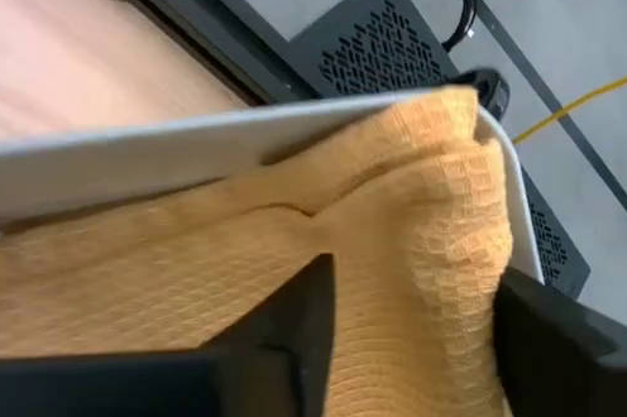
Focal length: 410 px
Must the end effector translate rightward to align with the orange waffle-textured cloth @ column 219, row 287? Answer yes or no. No.
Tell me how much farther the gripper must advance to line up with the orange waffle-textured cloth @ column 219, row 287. 0.4 inches.
